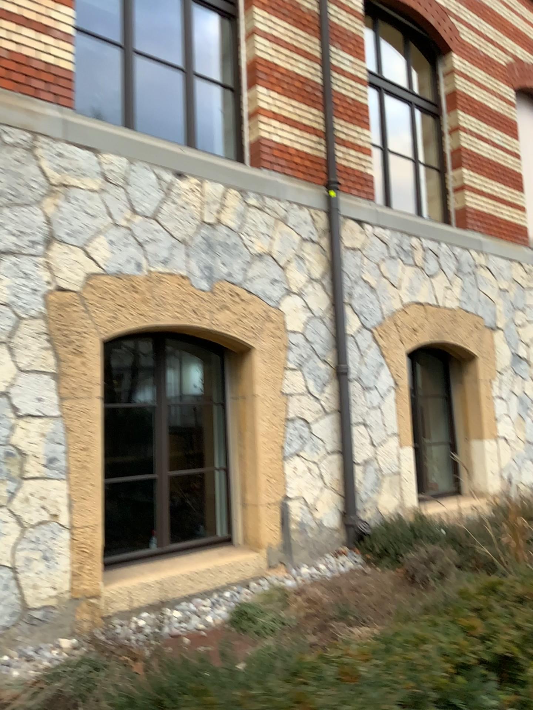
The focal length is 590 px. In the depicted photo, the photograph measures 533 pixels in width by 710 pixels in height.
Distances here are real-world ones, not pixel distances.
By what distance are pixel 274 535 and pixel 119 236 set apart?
262cm

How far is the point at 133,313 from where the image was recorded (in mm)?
4195

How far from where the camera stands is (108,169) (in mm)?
4203

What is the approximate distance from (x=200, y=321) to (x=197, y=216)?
86 cm

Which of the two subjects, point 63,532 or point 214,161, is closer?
point 63,532

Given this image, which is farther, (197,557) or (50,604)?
(197,557)

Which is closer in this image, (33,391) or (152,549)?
(33,391)

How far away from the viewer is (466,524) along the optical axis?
16.1ft

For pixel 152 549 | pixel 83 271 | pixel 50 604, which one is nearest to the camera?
pixel 50 604

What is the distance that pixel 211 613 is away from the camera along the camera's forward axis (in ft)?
12.5

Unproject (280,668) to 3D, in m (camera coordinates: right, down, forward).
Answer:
(0.03, 0.71, 1.30)

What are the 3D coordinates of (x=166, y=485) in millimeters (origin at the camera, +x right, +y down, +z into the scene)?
(-779, 1090, 4629)

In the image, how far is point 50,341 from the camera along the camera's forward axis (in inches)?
149

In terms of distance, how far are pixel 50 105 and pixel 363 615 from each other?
13.1 feet

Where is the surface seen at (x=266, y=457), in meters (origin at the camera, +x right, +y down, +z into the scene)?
(0.01, 0.90, 4.78)

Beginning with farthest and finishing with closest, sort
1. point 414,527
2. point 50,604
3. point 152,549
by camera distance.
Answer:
point 414,527 → point 152,549 → point 50,604

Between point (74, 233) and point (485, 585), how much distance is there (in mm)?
3324

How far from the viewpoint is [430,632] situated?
4.54 feet

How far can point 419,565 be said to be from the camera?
4078mm

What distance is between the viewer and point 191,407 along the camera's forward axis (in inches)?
194

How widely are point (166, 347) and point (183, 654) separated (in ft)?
9.12

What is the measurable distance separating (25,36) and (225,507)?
12.6 feet

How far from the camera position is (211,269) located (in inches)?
184
